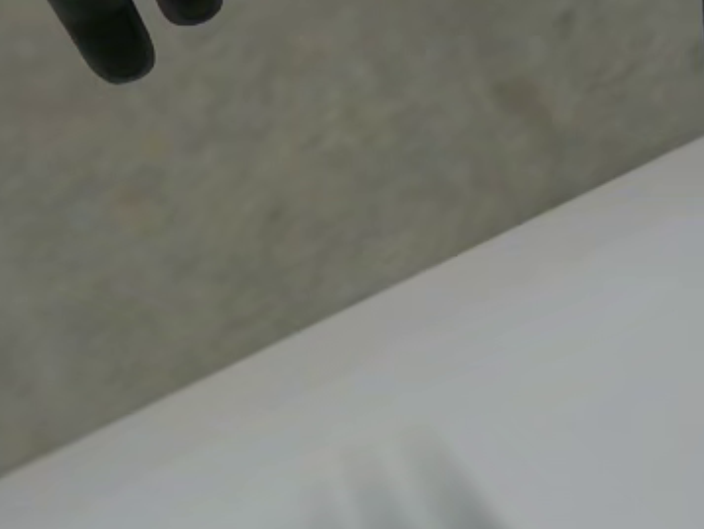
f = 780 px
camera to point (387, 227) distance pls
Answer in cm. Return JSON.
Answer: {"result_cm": 68.5}
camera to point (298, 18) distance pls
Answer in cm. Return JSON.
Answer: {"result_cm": 64.5}
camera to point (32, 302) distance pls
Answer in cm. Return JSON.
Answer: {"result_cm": 65.3}
